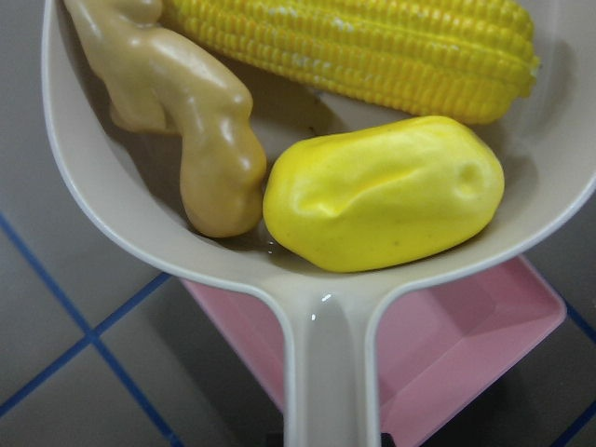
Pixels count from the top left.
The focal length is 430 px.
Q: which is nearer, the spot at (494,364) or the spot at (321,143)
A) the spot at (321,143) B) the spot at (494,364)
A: A
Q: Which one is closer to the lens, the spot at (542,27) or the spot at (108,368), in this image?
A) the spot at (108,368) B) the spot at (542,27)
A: B
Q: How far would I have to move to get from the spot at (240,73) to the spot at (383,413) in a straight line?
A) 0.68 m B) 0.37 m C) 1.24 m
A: B
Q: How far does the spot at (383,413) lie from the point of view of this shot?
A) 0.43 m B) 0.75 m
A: A
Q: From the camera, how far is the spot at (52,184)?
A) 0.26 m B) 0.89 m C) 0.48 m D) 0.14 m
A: C
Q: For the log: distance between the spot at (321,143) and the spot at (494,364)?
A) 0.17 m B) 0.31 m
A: B
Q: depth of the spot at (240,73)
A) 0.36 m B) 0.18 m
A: B
